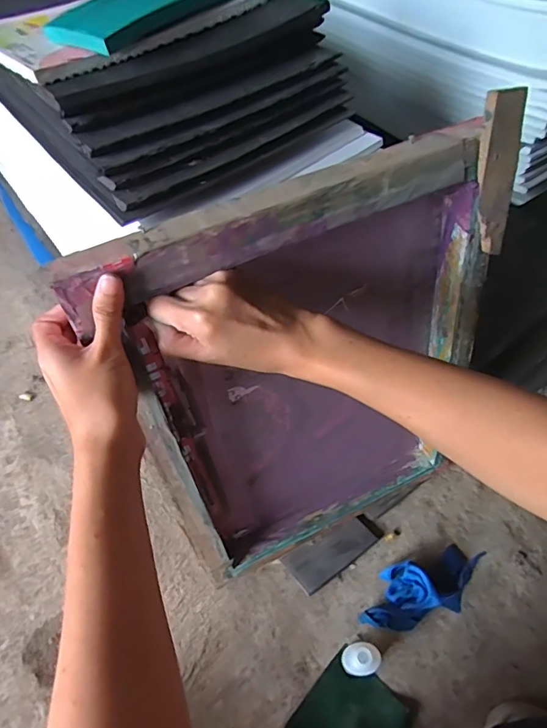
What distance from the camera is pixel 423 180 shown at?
36.8 centimetres

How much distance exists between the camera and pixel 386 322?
1.604 feet

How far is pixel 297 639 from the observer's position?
0.58 metres

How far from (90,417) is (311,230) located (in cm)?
19.6

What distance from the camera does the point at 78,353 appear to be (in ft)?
0.99

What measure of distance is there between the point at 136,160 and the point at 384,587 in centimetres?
56.1

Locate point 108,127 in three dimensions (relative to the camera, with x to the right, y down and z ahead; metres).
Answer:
(-0.141, -0.203, 0.413)

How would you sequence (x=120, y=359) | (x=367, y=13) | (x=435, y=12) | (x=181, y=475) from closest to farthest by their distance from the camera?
(x=120, y=359), (x=181, y=475), (x=435, y=12), (x=367, y=13)

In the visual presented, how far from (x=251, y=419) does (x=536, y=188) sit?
0.60m

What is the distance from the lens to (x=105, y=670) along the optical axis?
21.8 cm

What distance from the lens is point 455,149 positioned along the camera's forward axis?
14.44 inches

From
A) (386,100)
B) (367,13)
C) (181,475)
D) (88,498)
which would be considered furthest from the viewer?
(386,100)

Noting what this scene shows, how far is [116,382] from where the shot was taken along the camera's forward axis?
0.960ft

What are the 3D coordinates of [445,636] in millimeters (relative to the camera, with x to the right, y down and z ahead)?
(210, 332, 589)

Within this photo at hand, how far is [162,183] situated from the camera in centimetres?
43.2

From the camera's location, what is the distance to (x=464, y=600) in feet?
2.00

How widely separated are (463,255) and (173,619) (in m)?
0.53

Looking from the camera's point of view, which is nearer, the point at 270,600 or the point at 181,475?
the point at 181,475

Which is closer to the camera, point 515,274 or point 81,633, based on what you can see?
point 81,633

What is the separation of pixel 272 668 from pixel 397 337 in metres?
0.41

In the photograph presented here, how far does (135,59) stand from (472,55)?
0.52m

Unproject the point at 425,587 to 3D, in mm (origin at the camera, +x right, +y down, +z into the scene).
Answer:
(182, 267, 577)
